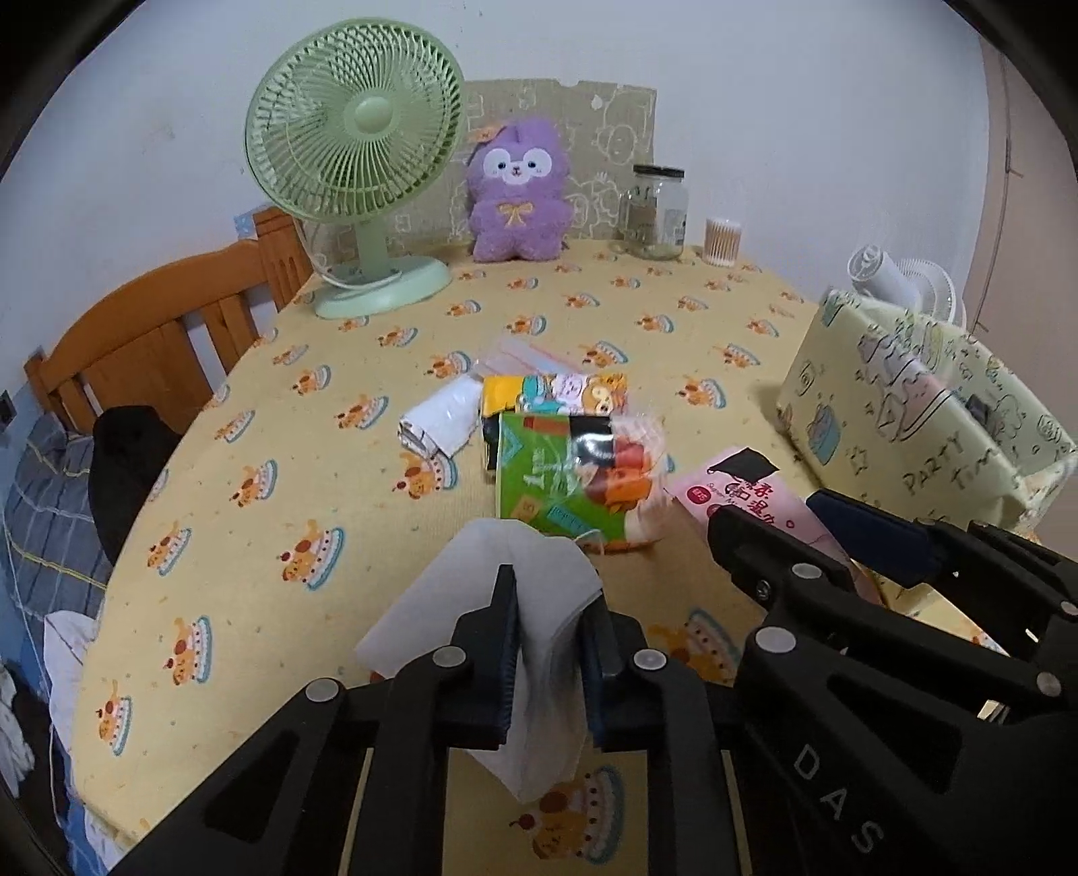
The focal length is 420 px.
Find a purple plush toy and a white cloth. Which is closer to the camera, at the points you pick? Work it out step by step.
Purple plush toy: pixel (522, 214), depth: about 46.2 cm
White cloth: pixel (443, 421), depth: about 22.7 cm
Compare the depths: 22.7 < 46.2
Answer: white cloth
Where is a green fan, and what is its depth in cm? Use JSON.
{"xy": [335, 150], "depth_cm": 23.7}
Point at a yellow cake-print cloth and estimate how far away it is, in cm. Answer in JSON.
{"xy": [290, 518], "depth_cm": 19.8}
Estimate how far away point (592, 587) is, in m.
0.10
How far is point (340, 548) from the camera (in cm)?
18.5
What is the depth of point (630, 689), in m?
0.07
